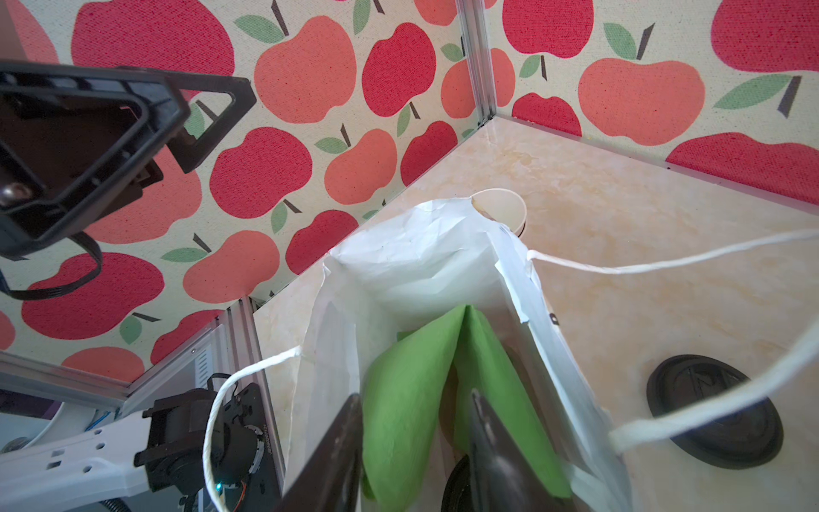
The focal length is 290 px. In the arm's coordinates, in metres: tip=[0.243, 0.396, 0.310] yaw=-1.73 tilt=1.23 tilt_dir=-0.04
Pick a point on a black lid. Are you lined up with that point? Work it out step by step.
Black lid: pixel (738, 441)
Going straight down, the gripper lands at: (507, 494)
Error right in the picture ≈ 0.201 m
Error up in the picture ≈ 0.027 m
Picture right, in the arm's axes = (cos(yaw), sin(yaw)) = (cos(-1.73), sin(-1.73)) = (-0.159, -0.987)
Picture up, in the arm's axes = (-sin(yaw), cos(yaw)) = (0.987, -0.159)
Move = error right × picture right + error up × picture up = 0.201 × (-0.159, -0.987) + 0.027 × (0.987, -0.159) = (-0.005, -0.203) m
New position = tip + move = (0.243, 0.396) + (-0.005, -0.203) = (0.238, 0.193) m
Length of the move = √((-0.005)² + (-0.203)²) = 0.203 m
Lined up (within 0.02 m)? 0.203 ≥ 0.02, so no
